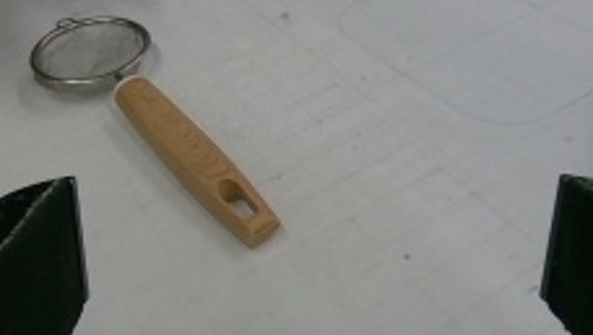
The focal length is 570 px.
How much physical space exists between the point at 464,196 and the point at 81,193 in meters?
0.169

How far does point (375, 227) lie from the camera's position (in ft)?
0.746

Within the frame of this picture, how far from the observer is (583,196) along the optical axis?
0.093 m

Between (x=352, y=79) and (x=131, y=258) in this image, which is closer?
(x=131, y=258)

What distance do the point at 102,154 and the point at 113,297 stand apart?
3.44 inches

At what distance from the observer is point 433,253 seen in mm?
216

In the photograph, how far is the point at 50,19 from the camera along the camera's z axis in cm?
38.2

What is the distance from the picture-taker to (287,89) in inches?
11.78

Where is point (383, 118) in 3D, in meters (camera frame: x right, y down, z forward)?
(0.041, -0.024, 0.276)

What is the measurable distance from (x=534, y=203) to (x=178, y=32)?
0.230 m

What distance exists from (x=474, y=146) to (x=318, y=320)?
111 millimetres

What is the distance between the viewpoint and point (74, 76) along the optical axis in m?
0.325

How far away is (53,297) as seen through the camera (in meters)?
0.086

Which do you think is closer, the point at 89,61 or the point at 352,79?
the point at 352,79

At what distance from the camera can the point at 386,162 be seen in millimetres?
254

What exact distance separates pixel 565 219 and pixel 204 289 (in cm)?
14.4

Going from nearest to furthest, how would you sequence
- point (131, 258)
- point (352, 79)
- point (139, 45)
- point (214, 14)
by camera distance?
point (131, 258), point (352, 79), point (139, 45), point (214, 14)

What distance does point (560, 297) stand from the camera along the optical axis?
0.101 meters

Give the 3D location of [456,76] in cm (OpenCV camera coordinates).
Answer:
(8.0, -4.6, 29.5)

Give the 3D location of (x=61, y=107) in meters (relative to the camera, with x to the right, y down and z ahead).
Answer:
(-0.131, -0.033, 0.306)

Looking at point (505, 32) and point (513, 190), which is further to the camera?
point (505, 32)

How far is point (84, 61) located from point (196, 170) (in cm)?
14.8

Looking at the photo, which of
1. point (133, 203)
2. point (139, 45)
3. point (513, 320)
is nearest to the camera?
point (513, 320)
